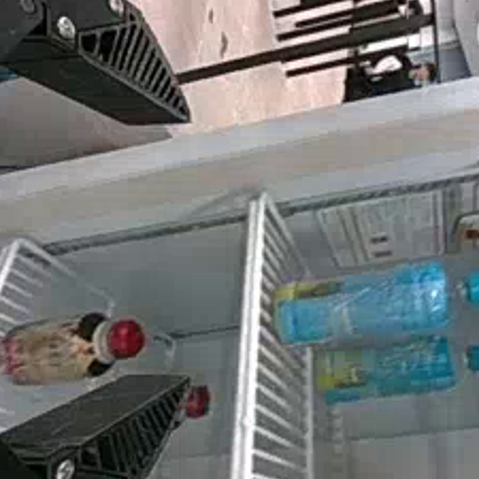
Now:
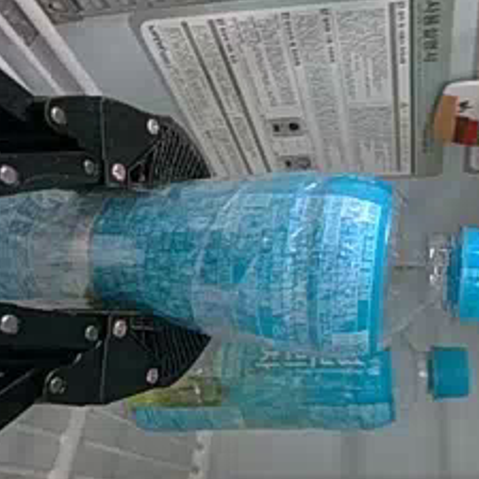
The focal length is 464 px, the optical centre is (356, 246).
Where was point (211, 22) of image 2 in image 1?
[349, 207]
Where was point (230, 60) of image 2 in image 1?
[356, 218]
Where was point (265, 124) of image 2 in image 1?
[368, 239]
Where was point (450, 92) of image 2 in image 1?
[463, 221]
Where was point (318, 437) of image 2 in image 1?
[403, 406]
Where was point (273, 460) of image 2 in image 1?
[379, 422]
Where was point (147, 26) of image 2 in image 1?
[320, 212]
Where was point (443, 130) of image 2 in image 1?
[461, 235]
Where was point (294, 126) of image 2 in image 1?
[383, 239]
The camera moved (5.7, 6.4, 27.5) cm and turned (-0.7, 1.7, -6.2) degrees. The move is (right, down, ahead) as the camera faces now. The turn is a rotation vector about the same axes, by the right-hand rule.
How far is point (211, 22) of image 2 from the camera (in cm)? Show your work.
In image 1: (349, 207)
Lens distortion: small
With the camera's turn undone = (349, 207) rotated by (0.7, -1.7, 6.2) degrees = (340, 200)
Parallax in y = 200 - 22 = 178 px
Pixels from centre = 200 - 246 = -46 px
Depth = (focal length * move down - pixels from centre * move ahead) / parallax = (464 * 6.4 - (-46) * 27.5) / 178 = (2969.6 - (-1265)) / 178 = 4234.6 / 178 = 23.8 cm
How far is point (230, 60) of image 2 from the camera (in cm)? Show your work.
In image 1: (356, 218)
Lens distortion: small
With the camera's turn undone = (356, 218) rotated by (0.7, -1.7, 6.2) degrees = (346, 212)
Parallax in y = 212 - 60 = 152 px
Pixels from centre = 212 - 246 = -34 px
Depth = (focal length * move down - pixels from centre * move ahead) / parallax = (464 * 6.4 - (-34) * 27.5) / 152 = (2969.6 - (-935)) / 152 = 3904.6 / 152 = 25.7 cm
